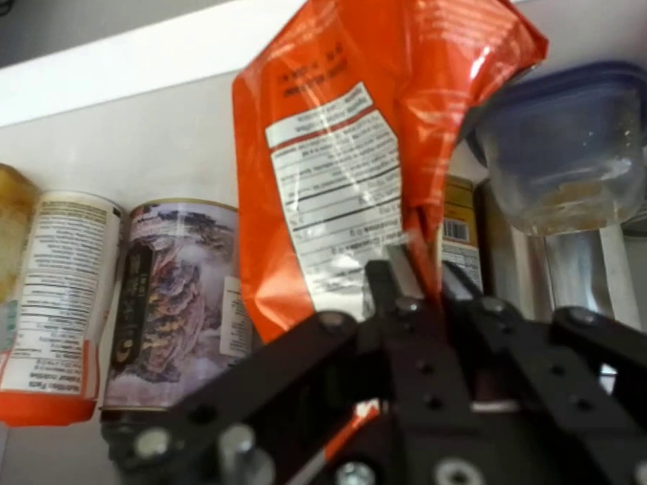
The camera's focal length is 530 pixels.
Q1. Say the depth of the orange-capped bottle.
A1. Approx. 32.6 centimetres.

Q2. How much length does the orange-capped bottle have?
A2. Approx. 14.2 centimetres.

